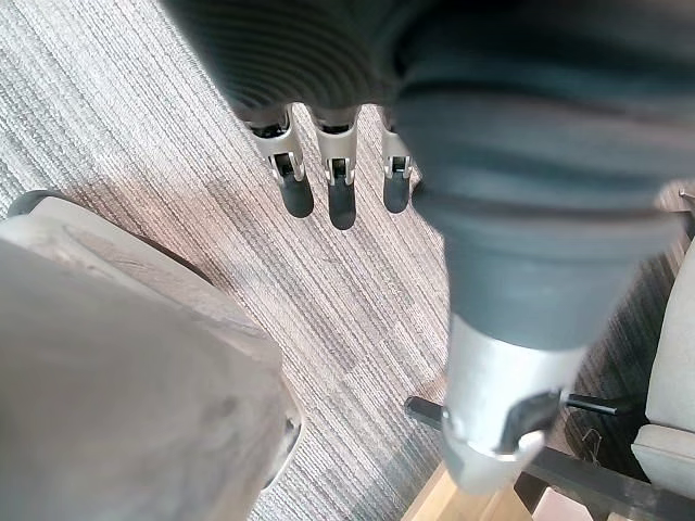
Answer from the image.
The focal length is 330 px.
Between the surface at column 654, row 375 and the surface at column 117, row 165, the distance is 82 cm.
The camera sees the surface at column 311, row 219 at a depth of 42 cm.
From the surface at column 217, row 500 to the surface at column 513, row 426 it is 9 cm.
The estimated depth of the surface at column 654, row 375 from the camera is 54 cm.
Looking through the camera, the surface at column 582, row 373 is about 67 cm away.
From the camera's viewpoint, the farther of the surface at column 217, row 500 and the surface at column 513, row 426 is the surface at column 217, row 500.
The surface at column 117, row 165 sits 33 cm from the camera.
A straight line from the surface at column 311, row 219 to the surface at column 136, row 467 would be 36 cm long.
